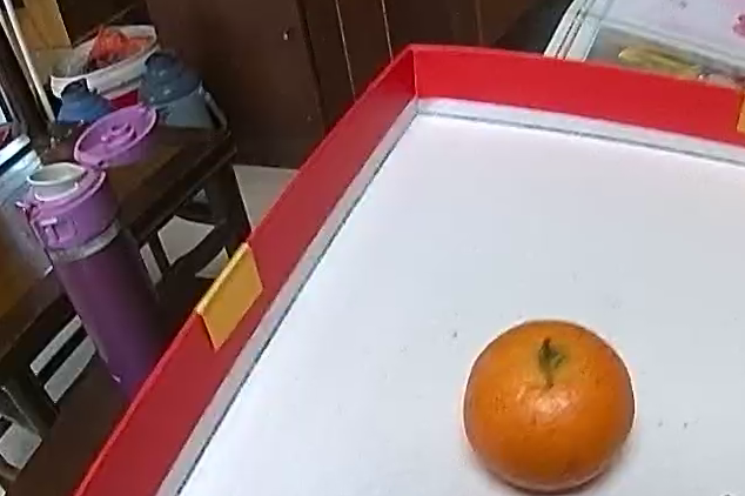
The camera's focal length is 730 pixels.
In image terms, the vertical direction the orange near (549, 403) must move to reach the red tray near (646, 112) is up.
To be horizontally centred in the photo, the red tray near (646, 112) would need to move left.
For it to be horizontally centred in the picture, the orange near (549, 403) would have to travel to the left.
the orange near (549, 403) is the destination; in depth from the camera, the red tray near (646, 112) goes closer
